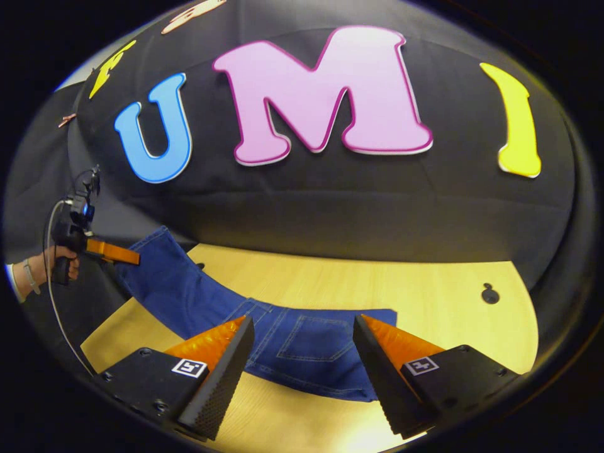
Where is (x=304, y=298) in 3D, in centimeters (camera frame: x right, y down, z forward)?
(0.8, 19.5, 45.1)

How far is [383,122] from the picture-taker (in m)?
0.271

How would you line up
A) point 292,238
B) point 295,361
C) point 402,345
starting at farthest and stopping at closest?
point 292,238
point 295,361
point 402,345

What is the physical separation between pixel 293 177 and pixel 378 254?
30.2 cm

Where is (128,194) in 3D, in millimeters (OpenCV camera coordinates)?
(-762, -169, 616)

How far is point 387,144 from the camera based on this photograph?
29.4cm

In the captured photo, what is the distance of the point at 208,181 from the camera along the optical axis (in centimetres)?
46.0

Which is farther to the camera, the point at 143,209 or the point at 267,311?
the point at 143,209

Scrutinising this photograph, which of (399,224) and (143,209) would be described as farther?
(143,209)

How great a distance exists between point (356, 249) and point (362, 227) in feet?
0.286

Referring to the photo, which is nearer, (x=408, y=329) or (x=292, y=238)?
(x=408, y=329)

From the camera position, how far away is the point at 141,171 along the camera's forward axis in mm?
454

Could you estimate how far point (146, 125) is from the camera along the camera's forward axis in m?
0.364

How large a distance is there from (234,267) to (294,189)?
36.7 centimetres

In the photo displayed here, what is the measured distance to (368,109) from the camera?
10.42 inches

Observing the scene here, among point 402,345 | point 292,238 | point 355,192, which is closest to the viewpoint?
point 402,345

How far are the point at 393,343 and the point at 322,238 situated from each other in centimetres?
42.1

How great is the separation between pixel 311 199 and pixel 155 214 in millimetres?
683

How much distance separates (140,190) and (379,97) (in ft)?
2.687

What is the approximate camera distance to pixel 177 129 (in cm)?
36.5

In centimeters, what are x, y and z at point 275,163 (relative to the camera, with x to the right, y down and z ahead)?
(-5.3, -14.4, 38.4)

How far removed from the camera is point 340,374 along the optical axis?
0.752 ft

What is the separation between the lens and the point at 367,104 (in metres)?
0.258
